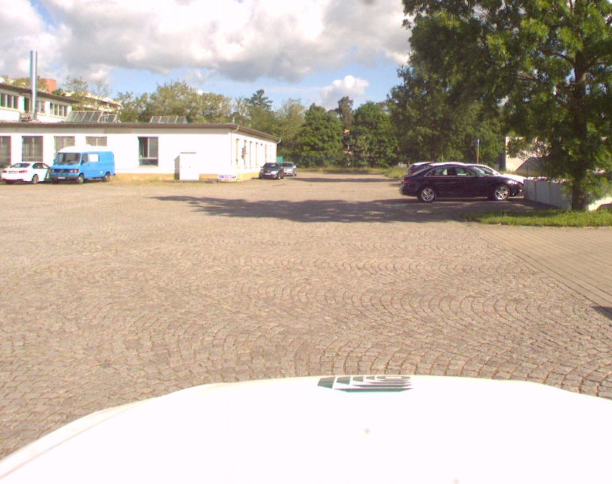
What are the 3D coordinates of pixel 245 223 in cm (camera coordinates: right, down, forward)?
(-147, -51, 1477)

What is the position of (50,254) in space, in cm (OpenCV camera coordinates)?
(-416, 15, 993)

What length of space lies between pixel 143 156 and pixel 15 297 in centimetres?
3806

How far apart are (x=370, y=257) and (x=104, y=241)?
538 centimetres

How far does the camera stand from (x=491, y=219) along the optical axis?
13888 mm

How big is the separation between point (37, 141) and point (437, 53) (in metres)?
38.4

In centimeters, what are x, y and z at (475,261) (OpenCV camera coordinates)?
(260, 29, 854)

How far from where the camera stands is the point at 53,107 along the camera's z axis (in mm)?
53197

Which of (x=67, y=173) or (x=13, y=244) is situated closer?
(x=13, y=244)

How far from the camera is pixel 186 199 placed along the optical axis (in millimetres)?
26075

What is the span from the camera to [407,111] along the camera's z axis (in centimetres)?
4142

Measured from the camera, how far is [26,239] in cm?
1193

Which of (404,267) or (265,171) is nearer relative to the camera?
(404,267)

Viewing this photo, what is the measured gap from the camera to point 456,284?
277 inches

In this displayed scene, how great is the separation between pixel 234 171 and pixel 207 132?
3.87m

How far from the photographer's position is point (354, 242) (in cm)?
1083

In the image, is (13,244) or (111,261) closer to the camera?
(111,261)

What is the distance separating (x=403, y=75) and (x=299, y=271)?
119 ft

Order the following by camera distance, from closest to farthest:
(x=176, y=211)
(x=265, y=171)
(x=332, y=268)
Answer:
(x=332, y=268) → (x=176, y=211) → (x=265, y=171)

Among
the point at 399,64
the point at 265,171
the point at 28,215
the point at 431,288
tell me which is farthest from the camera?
the point at 265,171

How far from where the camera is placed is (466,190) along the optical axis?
21229 mm

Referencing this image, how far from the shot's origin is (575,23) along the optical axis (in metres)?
11.4

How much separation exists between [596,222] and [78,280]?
10.6 m
